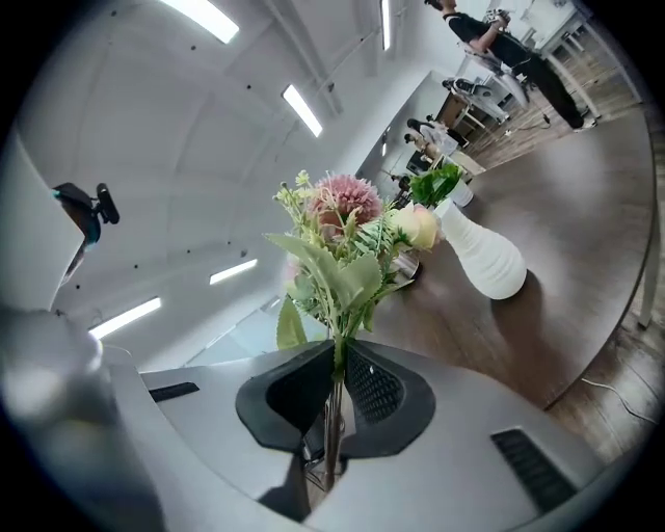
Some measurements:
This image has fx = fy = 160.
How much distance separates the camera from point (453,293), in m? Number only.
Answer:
0.383
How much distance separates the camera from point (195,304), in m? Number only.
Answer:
2.645
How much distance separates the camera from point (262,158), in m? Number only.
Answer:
2.681
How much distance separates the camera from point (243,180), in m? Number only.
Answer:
2.690
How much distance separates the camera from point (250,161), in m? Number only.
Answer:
2.511
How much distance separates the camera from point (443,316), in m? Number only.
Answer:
0.371
